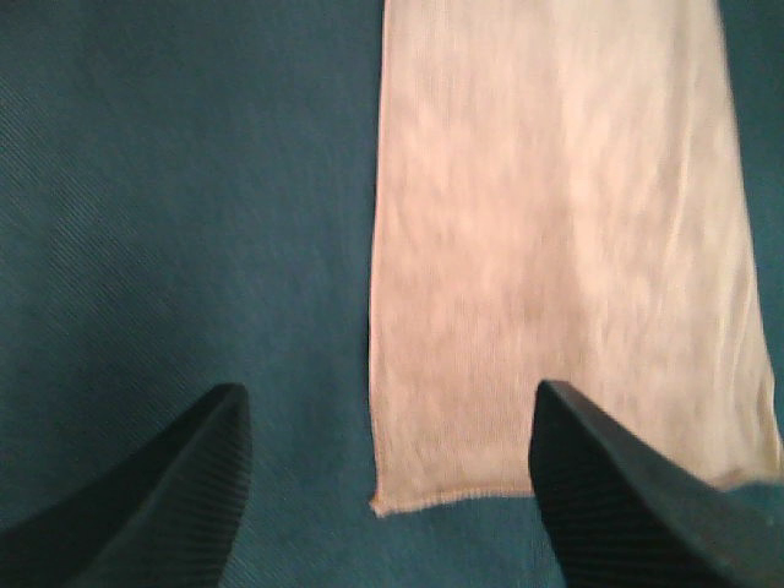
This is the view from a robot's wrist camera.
how far left or right do the fingers have to go to be in line with the towel at [553, 245]
Answer: right 10.8 cm
If the end effector travels 50 cm straight along where it's pointed, does it stop short of the towel at [553, 245]? Reply YES or NO.
Answer: NO
